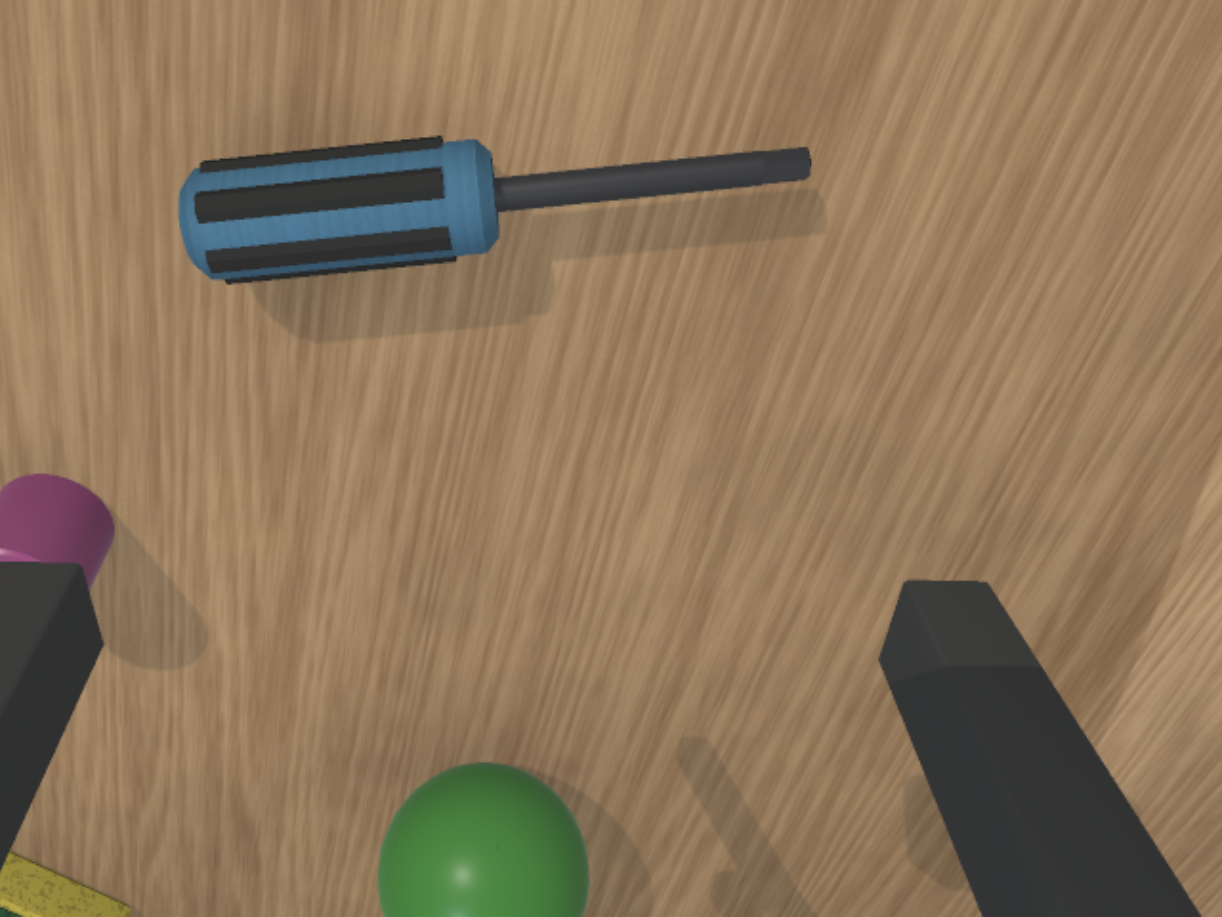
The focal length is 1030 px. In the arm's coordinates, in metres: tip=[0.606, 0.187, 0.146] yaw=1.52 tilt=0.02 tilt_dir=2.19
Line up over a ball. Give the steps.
Ball: at (484, 849)
Where the gripper would land: (491, 132)
Gap right in the picture ≈ 0.000 m
Gap up in the picture ≈ -0.191 m
Picture right, in the arm's axes = (cos(yaw), sin(yaw)) = (cos(1.52), sin(1.52)) = (0.051, 0.999)
Picture up, in the arm's axes = (-sin(yaw), cos(yaw)) = (-0.999, 0.051)
Move = gap right × picture right + gap up × picture up = 0.000 × (0.051, 0.999) + (-0.191) × (-0.999, 0.051) = (0.191, -0.010) m
New position = tip + move = (0.606, 0.187) + (0.191, -0.010) = (0.797, 0.177) m
Length of the move = √(0.191² + (-0.010)²) = 0.191 m
Already lined up (within 0.02 m)? 0.191 ≥ 0.02, so no
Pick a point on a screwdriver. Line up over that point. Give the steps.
Screwdriver: at (409, 203)
Where the gripper would land: (491, 132)
Gap right in the picture ≈ -0.018 m
Gap up in the picture ≈ -0.008 m
Picture right, in the arm's axes = (cos(yaw), sin(yaw)) = (cos(1.52), sin(1.52)) = (0.051, 0.999)
Picture up, in the arm's axes = (-sin(yaw), cos(yaw)) = (-0.999, 0.051)
Move = gap right × picture right + gap up × picture up = -0.018 × (0.051, 0.999) + (-0.008) × (-0.999, 0.051) = (0.007, -0.018) m
New position = tip + move = (0.606, 0.187) + (0.007, -0.018) = (0.613, 0.169) m
Length of the move = √(0.007² + (-0.018)²) = 0.019 m
Already lined up (within 0.02 m)? 0.019 < 0.02, so yes
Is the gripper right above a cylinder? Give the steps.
Cylinder: at (33, 533)
Where the gripper would land: (491, 132)
Gap right in the picture ≈ -0.114 m
Gap up in the picture ≈ -0.095 m
Picture right, in the arm's axes = (cos(yaw), sin(yaw)) = (cos(1.52), sin(1.52)) = (0.051, 0.999)
Picture up, in the arm's axes = (-sin(yaw), cos(yaw)) = (-0.999, 0.051)
Move = gap right × picture right + gap up × picture up = -0.114 × (0.051, 0.999) + (-0.095) × (-0.999, 0.051) = (0.089, -0.119) m
New position = tip + move = (0.606, 0.187) + (0.089, -0.119) = (0.695, 0.068) m
Length of the move = √(0.089² + (-0.119)²) = 0.149 m
Lined up (within 0.02 m)? 0.149 ≥ 0.02, so no
